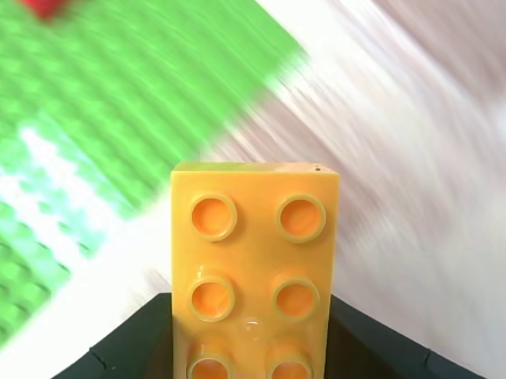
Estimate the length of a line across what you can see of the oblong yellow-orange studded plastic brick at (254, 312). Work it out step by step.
Actual span ≈ 3.2 cm
Edges: (172, 312), (328, 312)
Span in pixels = 328 - 172 = 156 px
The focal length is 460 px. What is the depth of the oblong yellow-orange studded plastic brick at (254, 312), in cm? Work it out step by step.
Distance = focal length × actual span / span in pixels = 460 × 3.2 / 156 = 9.4 cm
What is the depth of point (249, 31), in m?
0.260
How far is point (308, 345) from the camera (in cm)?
9.5
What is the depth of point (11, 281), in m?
0.258
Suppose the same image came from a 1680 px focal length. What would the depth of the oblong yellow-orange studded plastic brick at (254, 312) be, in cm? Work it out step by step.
Distance = focal length × actual span / span in pixels = 1680 × 3.2 / 156 = 34.5 cm
